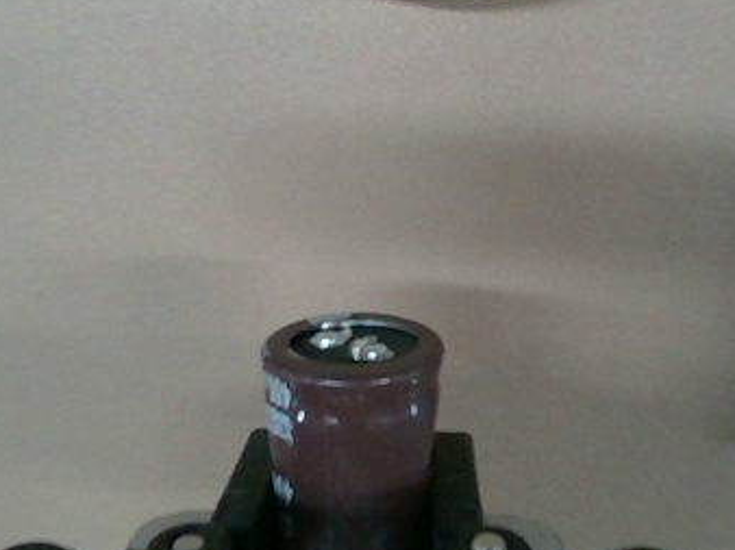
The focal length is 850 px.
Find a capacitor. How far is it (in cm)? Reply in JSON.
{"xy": [353, 377], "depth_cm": 12.4}
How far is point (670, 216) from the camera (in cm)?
20.7
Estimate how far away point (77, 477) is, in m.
0.22
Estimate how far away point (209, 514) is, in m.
0.13
